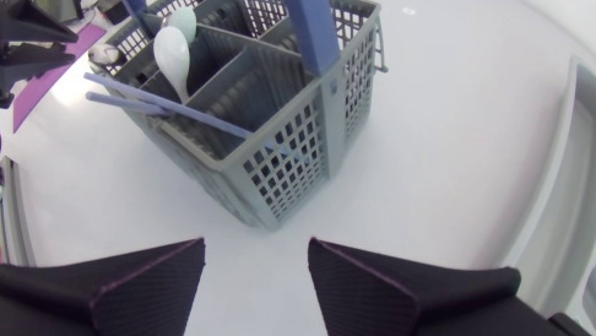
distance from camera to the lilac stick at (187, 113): 15 cm
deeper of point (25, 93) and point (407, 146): point (25, 93)
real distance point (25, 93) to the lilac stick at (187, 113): 81 cm
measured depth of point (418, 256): 19 cm
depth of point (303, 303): 19 cm
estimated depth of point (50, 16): 15 cm
